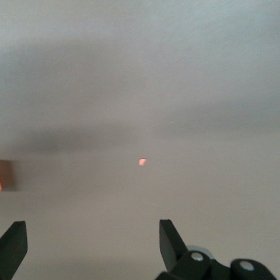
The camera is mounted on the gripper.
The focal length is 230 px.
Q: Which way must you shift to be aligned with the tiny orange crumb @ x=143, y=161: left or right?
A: Confirmed: right.
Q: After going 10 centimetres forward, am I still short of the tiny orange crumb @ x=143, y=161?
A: Yes
